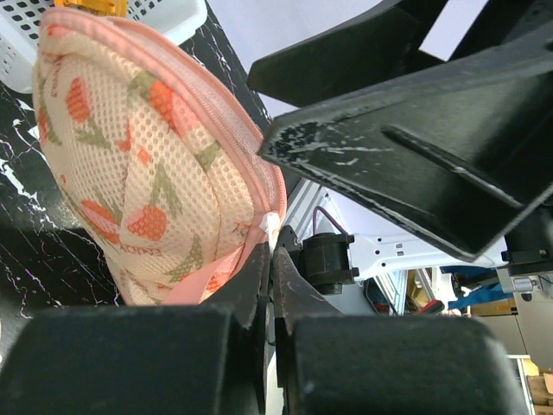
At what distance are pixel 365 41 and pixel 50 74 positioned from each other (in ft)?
0.479

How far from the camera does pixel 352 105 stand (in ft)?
0.296

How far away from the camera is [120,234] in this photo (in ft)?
0.532

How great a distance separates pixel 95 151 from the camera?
14.6 cm

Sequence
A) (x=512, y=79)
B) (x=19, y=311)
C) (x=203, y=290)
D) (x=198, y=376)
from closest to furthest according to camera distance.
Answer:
(x=198, y=376), (x=512, y=79), (x=203, y=290), (x=19, y=311)

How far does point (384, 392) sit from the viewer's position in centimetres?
3.0

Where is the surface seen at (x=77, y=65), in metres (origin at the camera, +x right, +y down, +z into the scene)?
(-0.085, -0.061, 0.141)

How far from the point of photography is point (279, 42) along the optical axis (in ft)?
2.161

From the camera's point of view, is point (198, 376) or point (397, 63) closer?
point (198, 376)

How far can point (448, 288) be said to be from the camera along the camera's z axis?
1.348 metres

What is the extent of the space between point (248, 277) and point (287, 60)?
11.1 cm

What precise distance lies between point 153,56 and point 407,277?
121.8 cm

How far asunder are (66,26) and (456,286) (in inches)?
59.49

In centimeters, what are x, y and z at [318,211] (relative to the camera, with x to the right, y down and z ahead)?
(9.2, 0.2, 76.1)

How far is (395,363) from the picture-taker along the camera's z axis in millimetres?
31

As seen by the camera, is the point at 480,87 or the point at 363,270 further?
the point at 363,270

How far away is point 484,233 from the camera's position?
0.110 meters
